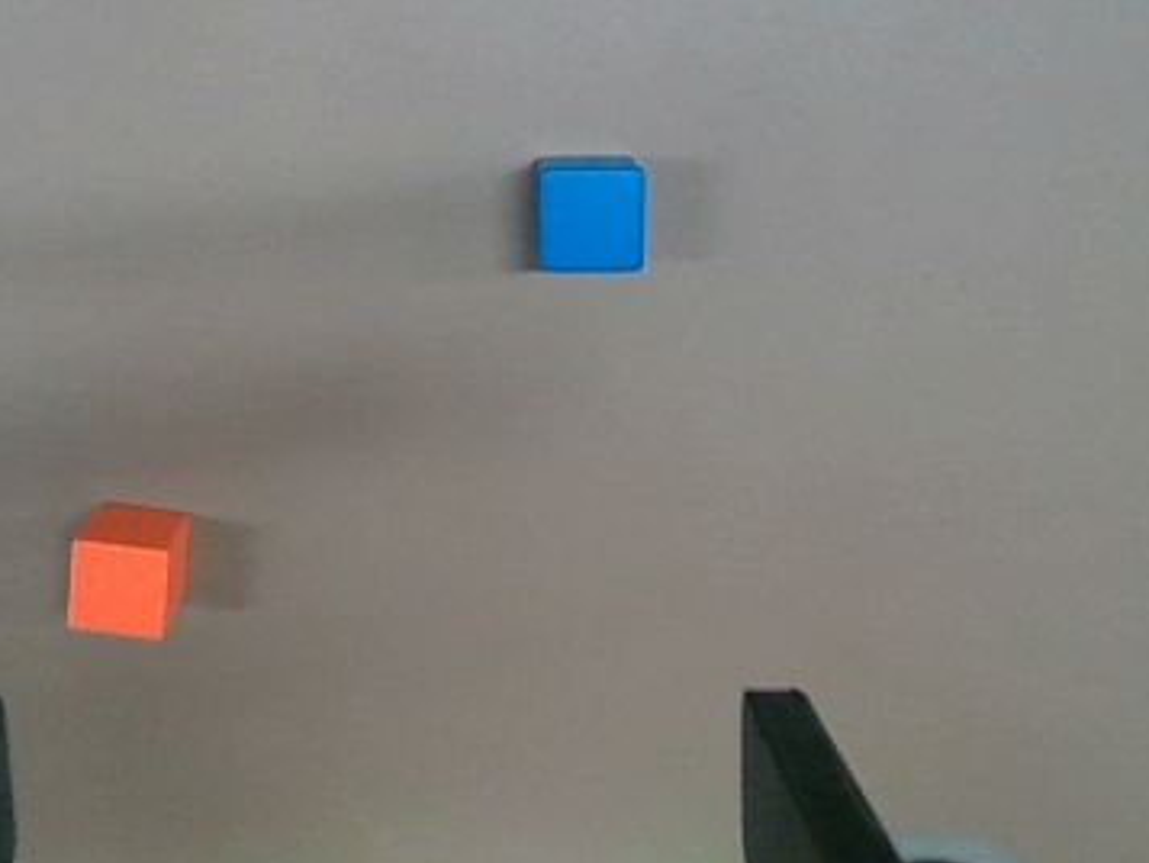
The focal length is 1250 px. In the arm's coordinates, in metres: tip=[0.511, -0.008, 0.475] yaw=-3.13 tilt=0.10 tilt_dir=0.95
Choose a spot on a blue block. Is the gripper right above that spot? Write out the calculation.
Blue block: pixel (587, 210)
Spot straight below the gripper: (481, 195)
Offset right in the image ≈ 0.052 m
Offset up in the image ≈ -0.001 m
Image right, in the arm's axes = (cos(yaw), sin(yaw)) = (cos(-3.13), sin(-3.13)) = (-1.000, -0.012)
Image up, in the arm's axes = (-sin(yaw), cos(yaw)) = (0.012, -1.000)
Move = offset right × image right + offset up × image up = 0.052 × (-1.000, -0.012) + (-0.001) × (0.012, -1.000) = (-0.052, 0.000) m
New position = tip + move = (0.511, -0.008) + (-0.052, 0.000) = (0.459, -0.008) m
Distance to move = √((-0.052)² + 0.000²) = 0.052 m
Lined up (within 0.02 m)? 0.052 ≥ 0.02, so no
